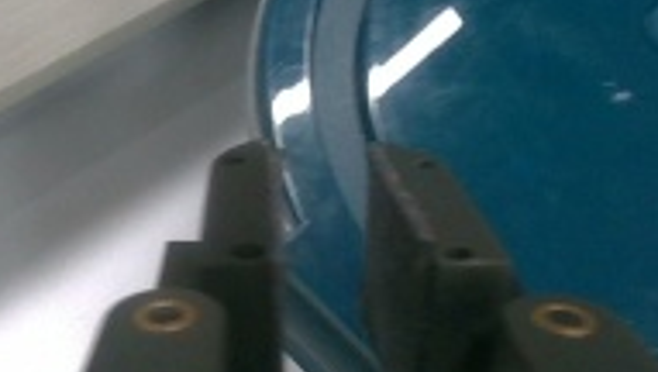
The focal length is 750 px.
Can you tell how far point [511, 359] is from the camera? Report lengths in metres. About 0.075 m.
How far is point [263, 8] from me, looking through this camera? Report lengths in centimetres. Approximately 15.0 cm.
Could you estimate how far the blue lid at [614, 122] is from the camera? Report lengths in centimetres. Around 15.9 cm.
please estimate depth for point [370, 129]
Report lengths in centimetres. Approximately 14.2 cm.
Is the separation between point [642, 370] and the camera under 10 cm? yes
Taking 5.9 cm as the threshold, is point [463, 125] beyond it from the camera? yes
